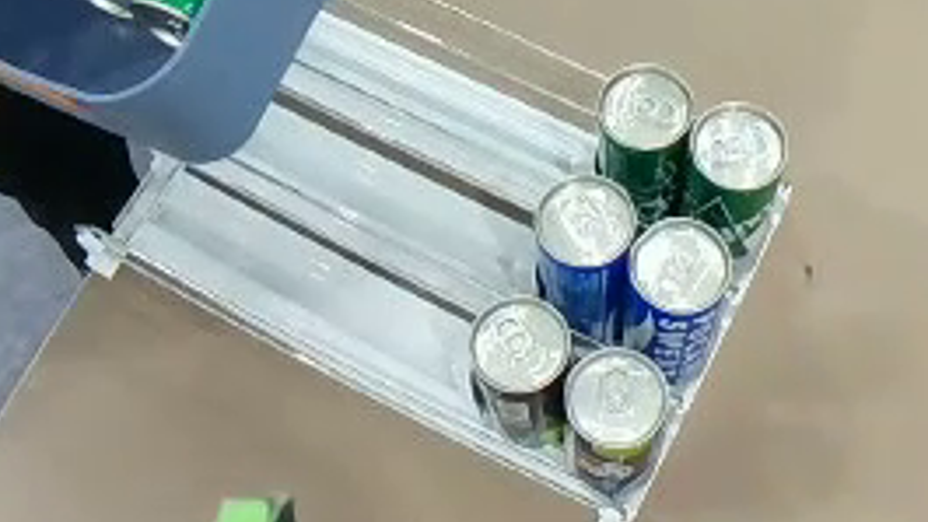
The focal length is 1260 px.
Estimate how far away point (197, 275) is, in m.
0.76
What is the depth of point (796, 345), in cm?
75.9
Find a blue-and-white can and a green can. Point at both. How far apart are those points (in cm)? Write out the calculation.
Blue-and-white can: at (681, 261), depth: about 63.1 cm
Green can: at (642, 103), depth: about 67.2 cm
Difference in the image plane: about 8.2 cm
Depth difference = 67.2 - 63.1 = 4.1 cm
Straight-line distance = sqrt(difference in the image plane^2 + depth difference^2) = sqrt(8.2^2 + 4.1^2) = 9.2 cm
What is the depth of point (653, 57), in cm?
85.0
